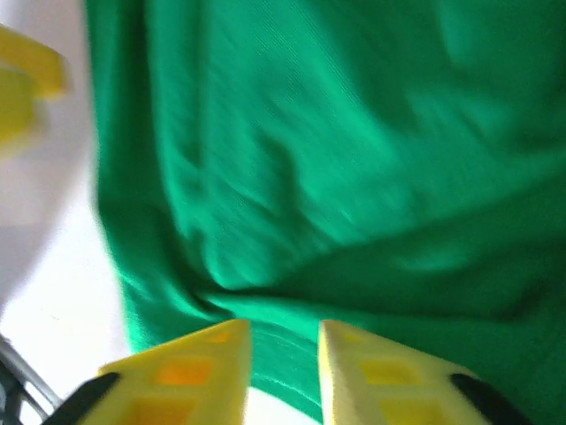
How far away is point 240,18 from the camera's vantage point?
116 millimetres

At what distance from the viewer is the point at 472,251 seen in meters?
0.10

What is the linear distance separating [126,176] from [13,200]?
0.16 metres

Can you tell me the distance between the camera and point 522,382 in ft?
0.33

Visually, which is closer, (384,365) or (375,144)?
(384,365)

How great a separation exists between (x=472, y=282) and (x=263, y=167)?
7.8 cm

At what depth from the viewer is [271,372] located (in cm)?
15.0

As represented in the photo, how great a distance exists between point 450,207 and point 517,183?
18 mm

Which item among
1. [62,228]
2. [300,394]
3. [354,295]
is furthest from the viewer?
[62,228]

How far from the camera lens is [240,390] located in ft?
0.27

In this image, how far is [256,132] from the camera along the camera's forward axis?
0.405 ft

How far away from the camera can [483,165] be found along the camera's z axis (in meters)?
0.10

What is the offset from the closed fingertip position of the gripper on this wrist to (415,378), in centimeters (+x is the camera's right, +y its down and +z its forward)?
(2.5, -0.1, -2.6)

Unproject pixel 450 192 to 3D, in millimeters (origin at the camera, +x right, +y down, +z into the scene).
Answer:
(50, -6, 101)

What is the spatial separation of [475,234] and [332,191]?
0.04 meters

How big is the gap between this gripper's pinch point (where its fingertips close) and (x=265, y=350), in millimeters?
63

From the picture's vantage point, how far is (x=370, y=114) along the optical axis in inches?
4.09

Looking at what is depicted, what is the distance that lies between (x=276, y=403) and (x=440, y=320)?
0.288 ft

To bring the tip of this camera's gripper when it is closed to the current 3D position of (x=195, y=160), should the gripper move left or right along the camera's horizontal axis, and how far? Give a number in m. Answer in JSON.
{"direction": "left", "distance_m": 0.038}

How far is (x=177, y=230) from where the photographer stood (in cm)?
16.4

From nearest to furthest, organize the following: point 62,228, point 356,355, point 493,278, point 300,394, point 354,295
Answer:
point 356,355 < point 493,278 < point 354,295 < point 300,394 < point 62,228

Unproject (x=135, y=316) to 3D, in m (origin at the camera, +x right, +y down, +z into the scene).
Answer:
(-0.073, 0.052, 0.174)

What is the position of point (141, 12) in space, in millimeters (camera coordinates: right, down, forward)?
(-65, -93, 161)

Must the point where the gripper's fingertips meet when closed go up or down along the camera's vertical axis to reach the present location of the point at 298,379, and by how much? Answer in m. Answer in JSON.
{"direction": "down", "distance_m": 0.036}

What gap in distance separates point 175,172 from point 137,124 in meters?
0.04

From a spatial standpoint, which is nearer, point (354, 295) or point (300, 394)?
point (354, 295)

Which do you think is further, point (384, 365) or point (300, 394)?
point (300, 394)
